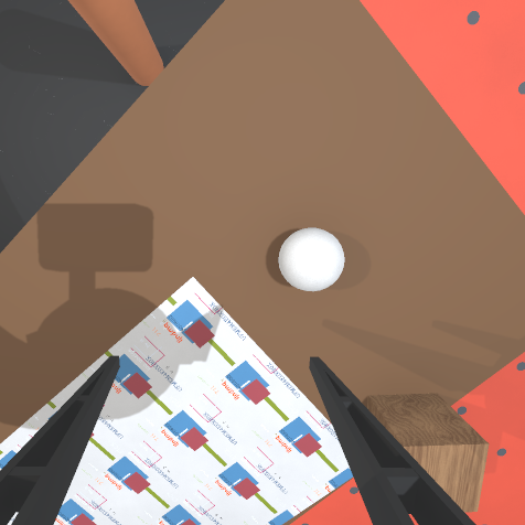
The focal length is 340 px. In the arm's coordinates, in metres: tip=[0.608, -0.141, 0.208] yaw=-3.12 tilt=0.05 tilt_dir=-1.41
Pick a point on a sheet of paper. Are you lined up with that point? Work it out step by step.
Sheet of paper: at (185, 434)
Spot straight below the gripper: (216, 274)
Offset right in the picture ≈ -0.023 m
Offset up in the picture ≈ -0.131 m
Picture right, in the arm's axes = (cos(yaw), sin(yaw)) = (cos(-3.12), sin(-3.12)) = (-1.000, -0.022)
Picture up, in the arm's axes = (-sin(yaw), cos(yaw)) = (0.022, -1.000)
Move = offset right · picture right + offset up · picture up = -0.023 · (-1.000, -0.022) + (-0.131) · (0.022, -1.000) = (0.020, 0.132) m
New position = tip + move = (0.608, -0.141) + (0.020, 0.132) = (0.628, -0.009) m
Distance to move = √(0.020² + 0.132²) = 0.134 m
Lined up (within 0.02 m)? 0.134 ≥ 0.02, so no
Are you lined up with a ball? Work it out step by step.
Ball: at (311, 259)
Spot straight below the gripper: (216, 274)
Offset right in the picture ≈ 0.054 m
Offset up in the picture ≈ 0.019 m
Picture right, in the arm's axes = (cos(yaw), sin(yaw)) = (cos(-3.12), sin(-3.12)) = (-1.000, -0.022)
Picture up, in the arm's axes = (-sin(yaw), cos(yaw)) = (0.022, -1.000)
Move = offset right · picture right + offset up · picture up = 0.054 · (-1.000, -0.022) + 0.019 · (0.022, -1.000) = (-0.054, -0.020) m
New position = tip + move = (0.608, -0.141) + (-0.054, -0.020) = (0.554, -0.161) m
Distance to move = √((-0.054)² + (-0.020)²) = 0.058 m
Lined up (within 0.02 m)? 0.058 ≥ 0.02, so no
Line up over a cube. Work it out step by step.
Cube: at (437, 442)
Spot straight below the gripper: (216, 274)
Offset right in the picture ≈ 0.138 m
Offset up in the picture ≈ -0.094 m
Picture right, in the arm's axes = (cos(yaw), sin(yaw)) = (cos(-3.12), sin(-3.12)) = (-1.000, -0.022)
Picture up, in the arm's axes = (-sin(yaw), cos(yaw)) = (0.022, -1.000)
Move = offset right · picture right + offset up · picture up = 0.138 · (-1.000, -0.022) + (-0.094) · (0.022, -1.000) = (-0.140, 0.091) m
New position = tip + move = (0.608, -0.141) + (-0.140, 0.091) = (0.468, -0.050) m
Distance to move = √((-0.140)² + 0.091²) = 0.167 m
Lined up already (within 0.02 m)? 0.167 ≥ 0.02, so no
